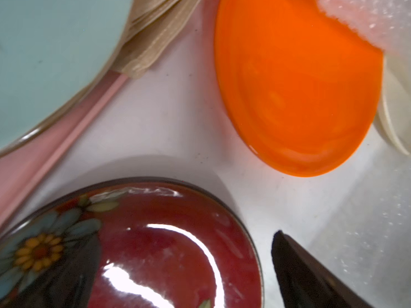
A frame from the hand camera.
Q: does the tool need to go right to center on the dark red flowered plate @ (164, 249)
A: no
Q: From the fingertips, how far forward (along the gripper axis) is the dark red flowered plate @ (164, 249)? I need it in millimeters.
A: 7 mm
